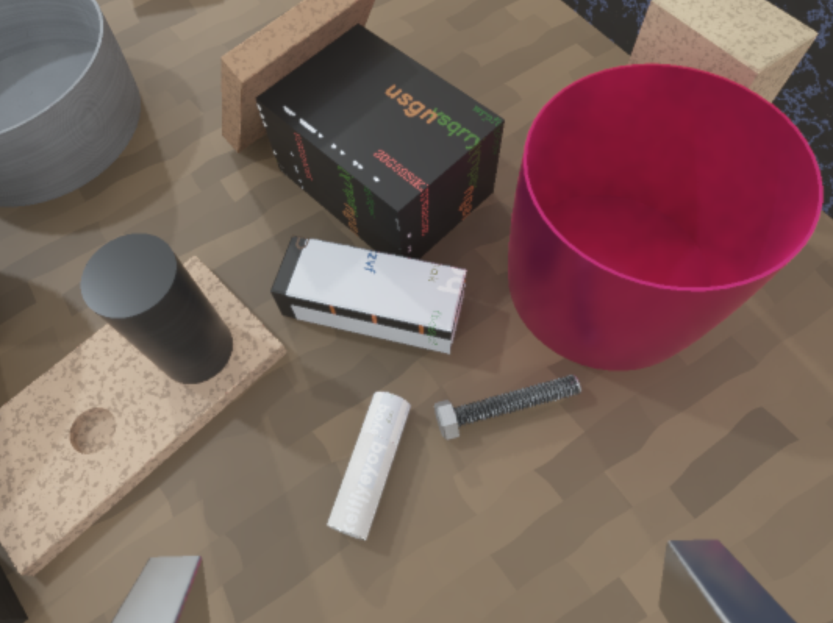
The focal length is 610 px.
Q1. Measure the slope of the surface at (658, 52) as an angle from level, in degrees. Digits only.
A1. 90

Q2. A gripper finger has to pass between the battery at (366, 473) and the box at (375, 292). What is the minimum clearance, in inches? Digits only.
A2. 0.9

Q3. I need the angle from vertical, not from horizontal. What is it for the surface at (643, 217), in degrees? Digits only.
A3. 90

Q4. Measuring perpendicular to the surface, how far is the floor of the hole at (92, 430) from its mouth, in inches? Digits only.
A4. 0.2

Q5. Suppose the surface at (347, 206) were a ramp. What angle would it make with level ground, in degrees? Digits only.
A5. 90

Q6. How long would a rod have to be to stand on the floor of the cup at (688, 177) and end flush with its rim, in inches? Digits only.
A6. 2.7

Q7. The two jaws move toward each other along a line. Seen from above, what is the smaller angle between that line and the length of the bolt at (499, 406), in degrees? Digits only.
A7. 13

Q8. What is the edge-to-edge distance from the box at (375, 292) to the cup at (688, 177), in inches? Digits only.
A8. 0.7

